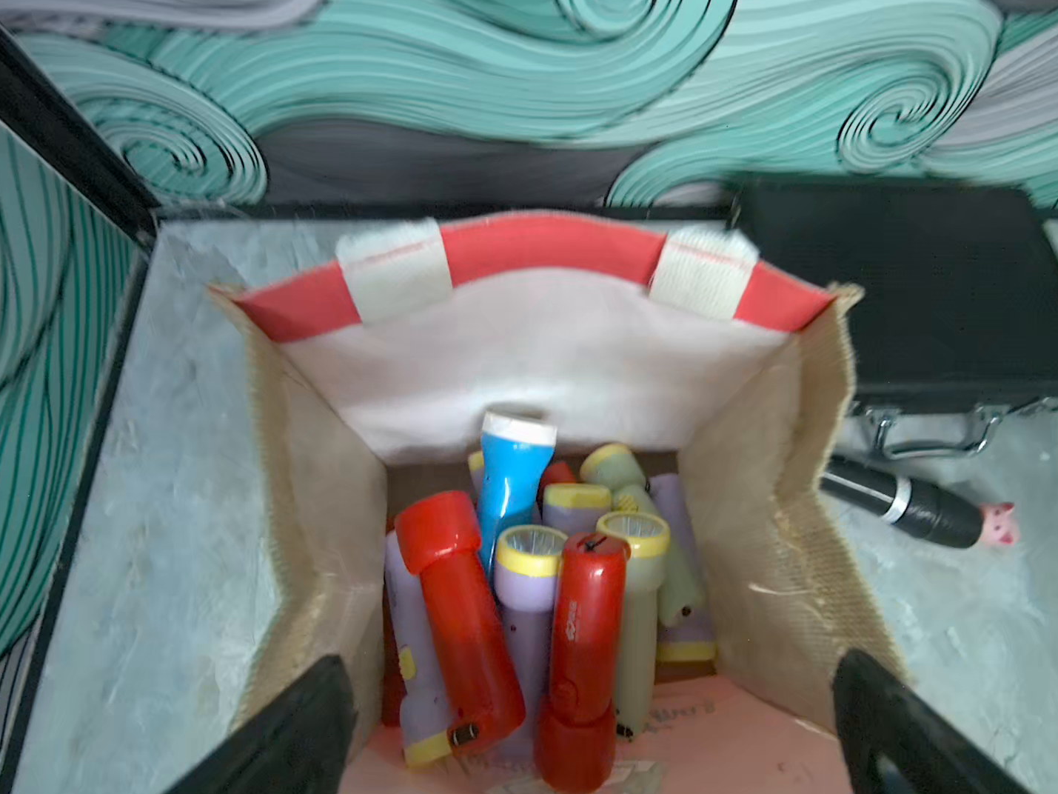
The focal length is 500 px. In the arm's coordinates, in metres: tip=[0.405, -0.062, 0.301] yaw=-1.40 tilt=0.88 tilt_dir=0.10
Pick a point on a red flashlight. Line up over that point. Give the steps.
Red flashlight: at (439, 532)
Going straight down, the gripper lands at: (561, 635)
Gap right in the picture ≈ -0.072 m
Gap up in the picture ≈ 0.050 m
Picture right, in the arm's axes = (cos(yaw), sin(yaw)) = (cos(-1.40), sin(-1.40)) = (0.170, -0.985)
Picture up, in the arm's axes = (-sin(yaw), cos(yaw)) = (0.985, 0.170)
Move = gap right × picture right + gap up × picture up = -0.072 × (0.170, -0.985) + 0.050 × (0.985, 0.170) = (0.037, 0.079) m
Goal = tip + move = (0.405, -0.062) + (0.037, 0.079) = (0.442, 0.017) m
Distance to move = √(0.037² + 0.079²) = 0.087 m
Lined up already (within 0.02 m)? 0.087 ≥ 0.02, so no
